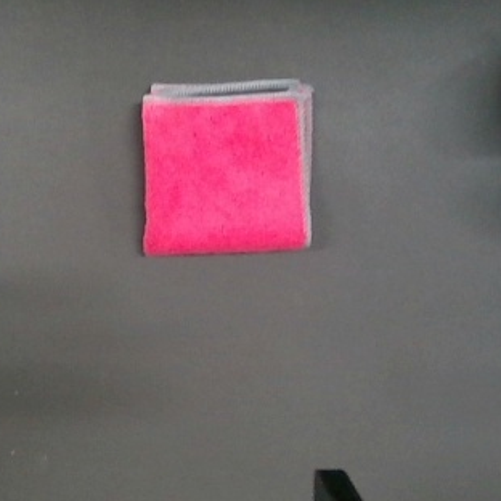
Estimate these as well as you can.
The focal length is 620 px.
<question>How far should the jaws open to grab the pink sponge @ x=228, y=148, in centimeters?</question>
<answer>11.6 centimeters</answer>
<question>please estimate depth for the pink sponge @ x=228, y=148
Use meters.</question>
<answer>0.440 meters</answer>
